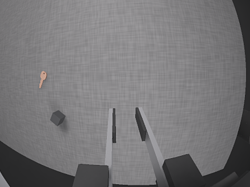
Distance from camera to the key @ (43, 77): does it exceed 33 centimeters?
No.
Estimate the camera's range to the cube @ (57, 118). (Unit: cm)
Its depth is about 21.5 centimeters.
please estimate depth for point (239, 27)
(Unit: cm)
Roughly 16.8 centimeters from the viewpoint.
Point (161, 54) — depth in cm?
20.0 centimeters or so.
Work out how far point (58, 97) is from the camera's viewpoint. (Unit: cm)
About 23.1 centimeters.
Point (82, 16) is how far from the camera in cm?
That's 19.7 centimeters.
